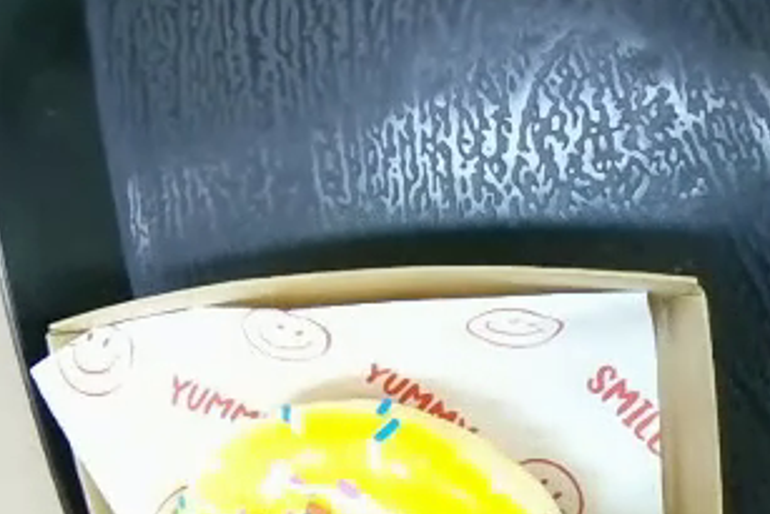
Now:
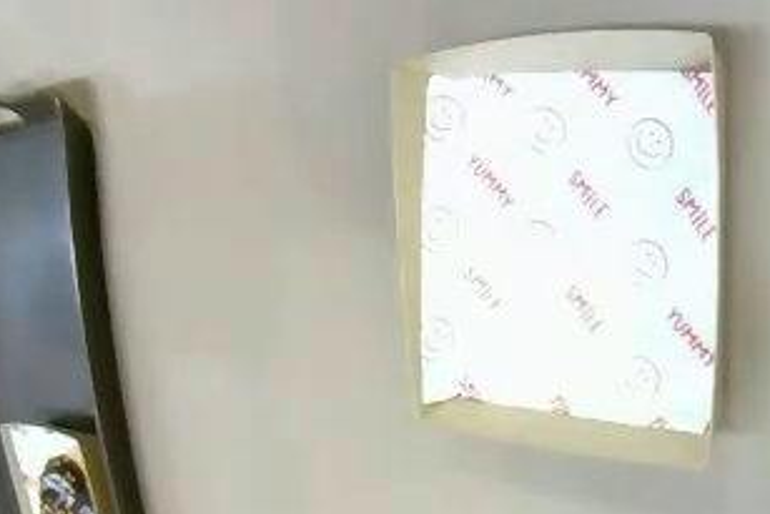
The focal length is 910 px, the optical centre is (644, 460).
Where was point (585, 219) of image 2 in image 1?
out of view
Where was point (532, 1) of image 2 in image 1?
out of view
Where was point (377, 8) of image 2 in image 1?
out of view
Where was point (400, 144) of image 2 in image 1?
out of view
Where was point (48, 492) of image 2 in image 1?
out of view
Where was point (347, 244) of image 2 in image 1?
out of view
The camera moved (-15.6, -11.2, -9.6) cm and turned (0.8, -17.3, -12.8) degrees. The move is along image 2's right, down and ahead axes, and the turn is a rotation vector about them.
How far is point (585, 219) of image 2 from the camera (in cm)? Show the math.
Match in image 1: out of view, so can't triangulate
Depth by eye ~ 32.2 cm
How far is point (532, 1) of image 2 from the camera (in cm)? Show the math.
Match in image 1: out of view, so can't triangulate
Depth by eye ~ 30.2 cm
